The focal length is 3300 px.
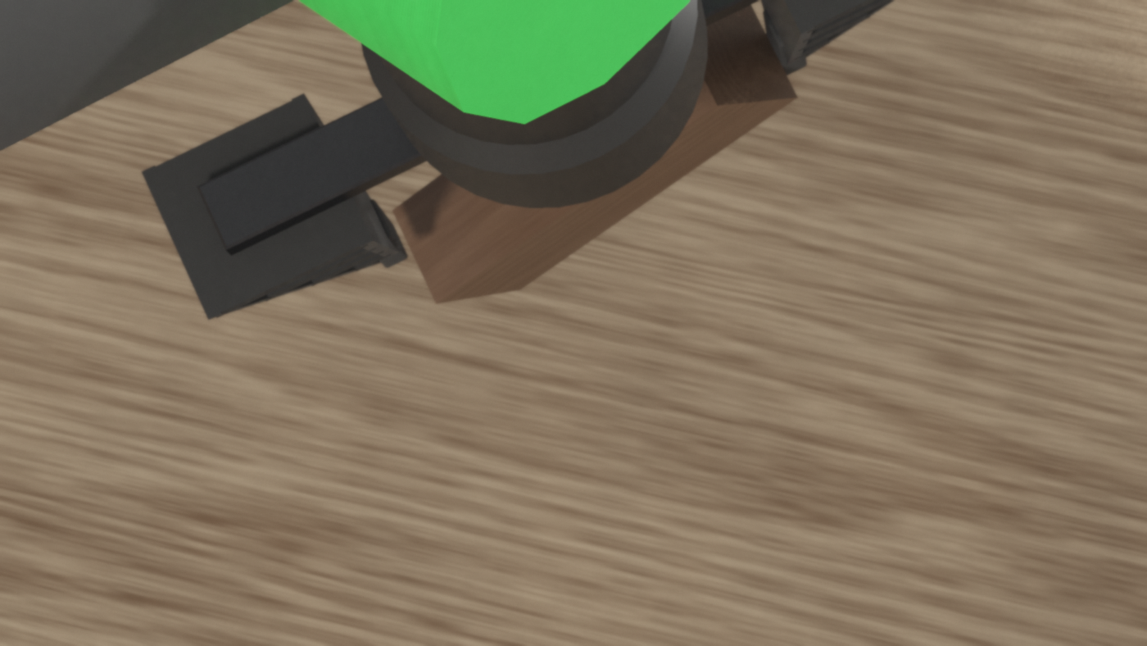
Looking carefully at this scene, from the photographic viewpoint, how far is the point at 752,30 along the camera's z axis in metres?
0.639

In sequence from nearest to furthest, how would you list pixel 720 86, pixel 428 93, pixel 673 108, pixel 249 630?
pixel 428 93
pixel 673 108
pixel 720 86
pixel 249 630

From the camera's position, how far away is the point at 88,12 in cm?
35.0

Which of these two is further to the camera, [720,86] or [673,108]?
[720,86]

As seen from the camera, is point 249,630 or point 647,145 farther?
point 249,630

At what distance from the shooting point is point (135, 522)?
901 mm

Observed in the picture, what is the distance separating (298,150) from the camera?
1.901ft

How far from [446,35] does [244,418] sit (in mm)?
553

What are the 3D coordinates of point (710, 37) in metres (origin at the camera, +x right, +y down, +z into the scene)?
(0.026, -0.054, 0.628)

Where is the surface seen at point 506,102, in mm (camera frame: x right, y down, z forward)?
(-8, -27, 398)

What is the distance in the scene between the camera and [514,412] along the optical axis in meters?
0.920

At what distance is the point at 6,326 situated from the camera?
0.937 meters

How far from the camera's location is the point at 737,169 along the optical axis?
966 millimetres

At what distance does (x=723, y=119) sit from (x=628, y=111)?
0.301ft

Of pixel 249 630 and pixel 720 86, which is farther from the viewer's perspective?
pixel 249 630

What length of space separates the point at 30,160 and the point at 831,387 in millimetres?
245

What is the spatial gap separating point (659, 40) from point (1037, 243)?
43.8 cm

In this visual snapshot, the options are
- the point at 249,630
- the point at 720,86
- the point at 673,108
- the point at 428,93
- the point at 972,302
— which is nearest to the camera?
the point at 428,93

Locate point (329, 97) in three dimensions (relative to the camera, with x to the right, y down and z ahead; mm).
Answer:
(-73, -67, 981)

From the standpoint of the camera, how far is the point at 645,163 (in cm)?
56.3

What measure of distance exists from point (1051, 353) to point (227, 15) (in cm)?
58.6

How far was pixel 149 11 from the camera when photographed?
0.357m

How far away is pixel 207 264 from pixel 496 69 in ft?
0.663
